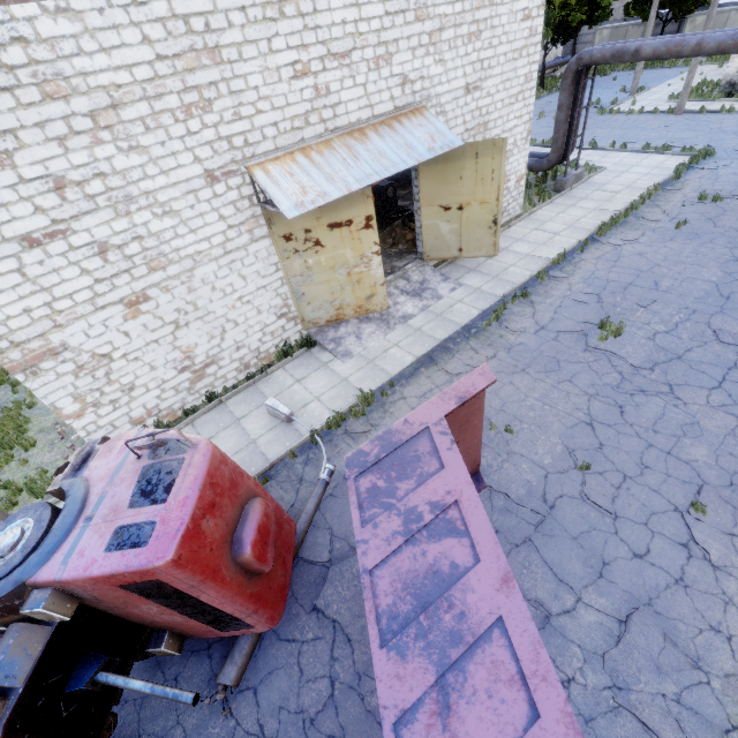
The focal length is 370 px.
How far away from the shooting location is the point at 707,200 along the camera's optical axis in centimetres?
1494

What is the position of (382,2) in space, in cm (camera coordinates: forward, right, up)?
(918, 33, 911)

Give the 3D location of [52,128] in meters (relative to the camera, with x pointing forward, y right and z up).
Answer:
(6.57, -5.64, 4.28)

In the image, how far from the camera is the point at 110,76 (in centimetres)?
674

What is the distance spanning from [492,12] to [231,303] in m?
12.0

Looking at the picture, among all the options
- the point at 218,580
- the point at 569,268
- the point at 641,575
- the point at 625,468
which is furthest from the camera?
the point at 569,268

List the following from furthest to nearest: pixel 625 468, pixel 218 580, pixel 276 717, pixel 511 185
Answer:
pixel 511 185 → pixel 625 468 → pixel 276 717 → pixel 218 580

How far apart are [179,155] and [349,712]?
10.6 meters

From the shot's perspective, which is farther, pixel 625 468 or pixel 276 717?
pixel 625 468

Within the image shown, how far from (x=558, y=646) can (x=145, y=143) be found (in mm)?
11597

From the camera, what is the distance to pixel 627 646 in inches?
210

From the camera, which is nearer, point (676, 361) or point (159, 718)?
point (159, 718)

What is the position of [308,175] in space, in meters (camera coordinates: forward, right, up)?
(9.02, -1.48, 4.72)

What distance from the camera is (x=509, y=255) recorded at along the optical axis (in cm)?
1440

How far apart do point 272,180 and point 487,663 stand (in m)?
9.52

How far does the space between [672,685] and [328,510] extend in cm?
587

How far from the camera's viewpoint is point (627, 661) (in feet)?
17.3

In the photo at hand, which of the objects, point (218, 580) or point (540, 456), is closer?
point (218, 580)

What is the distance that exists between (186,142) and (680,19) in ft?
184

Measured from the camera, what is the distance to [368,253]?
10.8 metres

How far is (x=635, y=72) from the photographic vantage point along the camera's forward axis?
2958 cm

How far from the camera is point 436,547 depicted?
12.8ft

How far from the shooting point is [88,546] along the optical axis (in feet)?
15.0
